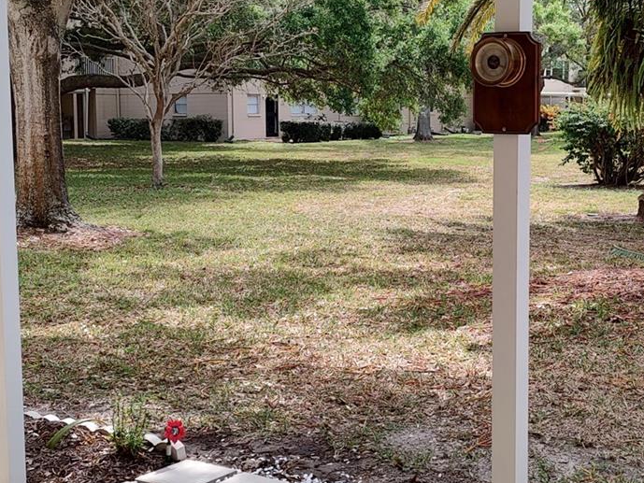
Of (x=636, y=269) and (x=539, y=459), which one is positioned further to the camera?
(x=636, y=269)

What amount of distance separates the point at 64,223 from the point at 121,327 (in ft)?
10.7

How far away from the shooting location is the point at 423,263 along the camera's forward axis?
7.59m

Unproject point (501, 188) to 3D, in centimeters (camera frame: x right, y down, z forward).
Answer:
(35, -10, 202)

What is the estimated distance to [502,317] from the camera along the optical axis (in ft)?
6.77

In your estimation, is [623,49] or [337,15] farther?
[337,15]

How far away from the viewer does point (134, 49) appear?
442 inches

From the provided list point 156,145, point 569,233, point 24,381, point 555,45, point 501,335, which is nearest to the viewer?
point 501,335

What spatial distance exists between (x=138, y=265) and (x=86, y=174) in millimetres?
7488

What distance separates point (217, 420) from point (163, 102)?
790cm

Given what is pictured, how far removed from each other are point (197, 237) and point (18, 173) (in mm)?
1604

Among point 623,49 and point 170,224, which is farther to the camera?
point 170,224

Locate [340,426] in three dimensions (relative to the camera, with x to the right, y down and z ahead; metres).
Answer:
(0.08, 0.71, 4.04)

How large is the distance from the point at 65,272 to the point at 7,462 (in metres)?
4.49

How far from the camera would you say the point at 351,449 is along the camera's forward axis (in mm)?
3726

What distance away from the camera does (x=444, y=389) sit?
450cm

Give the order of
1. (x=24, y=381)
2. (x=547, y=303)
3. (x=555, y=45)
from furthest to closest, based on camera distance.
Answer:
(x=555, y=45) > (x=547, y=303) > (x=24, y=381)

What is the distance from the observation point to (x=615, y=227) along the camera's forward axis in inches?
349

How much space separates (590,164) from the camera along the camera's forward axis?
12406 millimetres

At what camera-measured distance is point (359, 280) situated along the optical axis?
23.2 feet

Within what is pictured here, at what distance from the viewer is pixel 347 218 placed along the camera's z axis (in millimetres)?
10191

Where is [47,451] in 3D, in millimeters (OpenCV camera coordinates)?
(-895, 689, 3518)

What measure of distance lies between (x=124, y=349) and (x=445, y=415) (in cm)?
191
